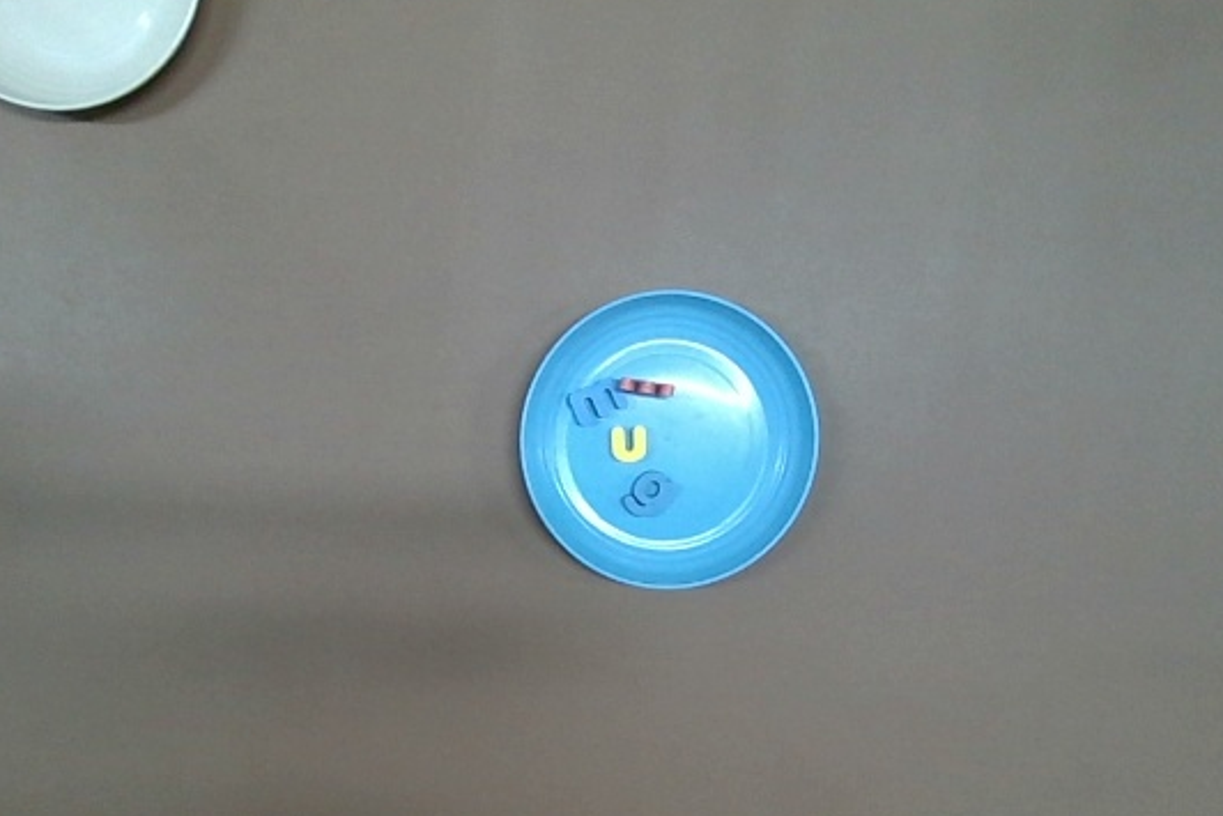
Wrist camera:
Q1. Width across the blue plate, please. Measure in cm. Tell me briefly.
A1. About 19.6 centimetres.

